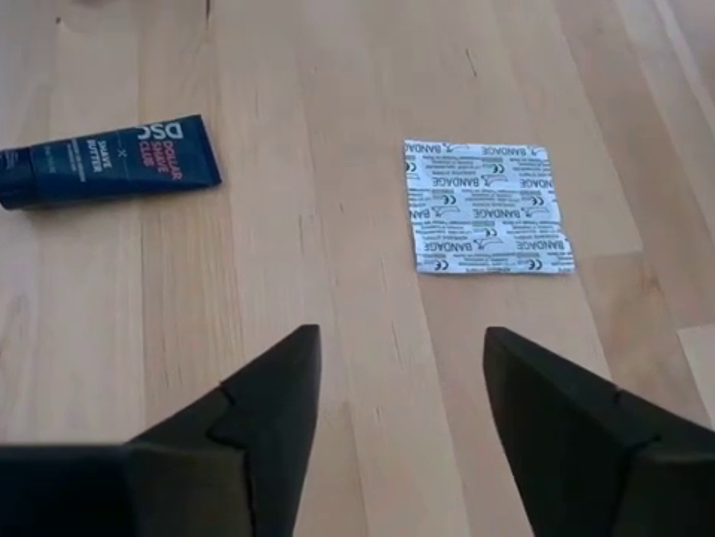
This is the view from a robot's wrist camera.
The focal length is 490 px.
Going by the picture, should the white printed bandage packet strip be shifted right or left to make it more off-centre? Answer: right
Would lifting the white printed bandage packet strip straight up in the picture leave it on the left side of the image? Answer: no
